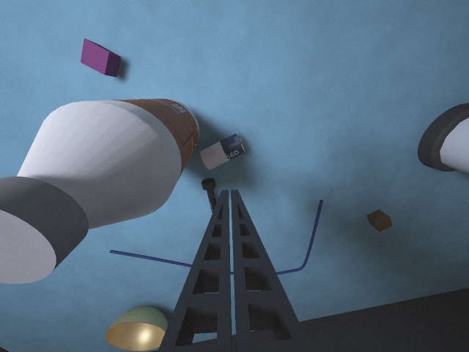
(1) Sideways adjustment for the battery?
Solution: Left 0.007 m.
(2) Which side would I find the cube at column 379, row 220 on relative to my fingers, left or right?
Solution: Right.
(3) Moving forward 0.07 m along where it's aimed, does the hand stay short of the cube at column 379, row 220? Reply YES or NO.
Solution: YES.
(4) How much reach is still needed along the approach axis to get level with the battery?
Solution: 0.109 m.
